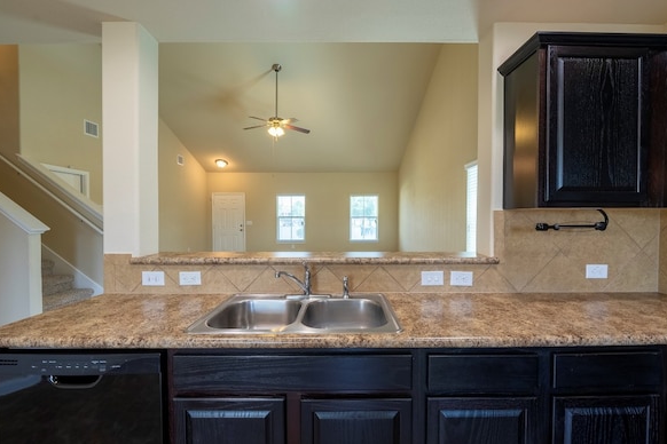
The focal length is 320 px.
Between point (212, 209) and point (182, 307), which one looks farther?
point (212, 209)

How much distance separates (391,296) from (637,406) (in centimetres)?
103

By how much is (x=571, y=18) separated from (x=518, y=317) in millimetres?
1653

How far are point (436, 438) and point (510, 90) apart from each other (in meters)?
1.69

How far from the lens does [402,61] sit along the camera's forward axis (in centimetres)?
514

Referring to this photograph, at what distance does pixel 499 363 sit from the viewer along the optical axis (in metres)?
1.13

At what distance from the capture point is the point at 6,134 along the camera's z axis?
3.72 meters

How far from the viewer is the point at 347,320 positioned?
1.68m

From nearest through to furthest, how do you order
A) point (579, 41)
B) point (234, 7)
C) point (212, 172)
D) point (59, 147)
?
point (579, 41), point (234, 7), point (59, 147), point (212, 172)

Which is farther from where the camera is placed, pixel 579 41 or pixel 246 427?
pixel 579 41

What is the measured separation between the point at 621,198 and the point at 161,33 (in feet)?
8.62

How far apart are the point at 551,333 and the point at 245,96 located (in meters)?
6.10

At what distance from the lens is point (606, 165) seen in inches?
56.2

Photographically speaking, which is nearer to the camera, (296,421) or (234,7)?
(296,421)

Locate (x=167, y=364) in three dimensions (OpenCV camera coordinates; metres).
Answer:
(-0.60, 0.52, 1.17)

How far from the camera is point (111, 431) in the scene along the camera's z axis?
3.78 ft

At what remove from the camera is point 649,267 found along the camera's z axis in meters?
1.76

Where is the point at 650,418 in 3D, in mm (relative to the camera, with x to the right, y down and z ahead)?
(1165, 722, 1123)

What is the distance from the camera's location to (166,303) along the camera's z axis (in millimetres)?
1622

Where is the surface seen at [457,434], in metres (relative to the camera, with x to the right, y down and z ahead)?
(0.45, 0.77, 1.13)

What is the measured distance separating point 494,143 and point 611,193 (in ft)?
1.95

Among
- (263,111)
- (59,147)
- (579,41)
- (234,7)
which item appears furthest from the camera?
(263,111)

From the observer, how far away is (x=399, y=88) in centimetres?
577
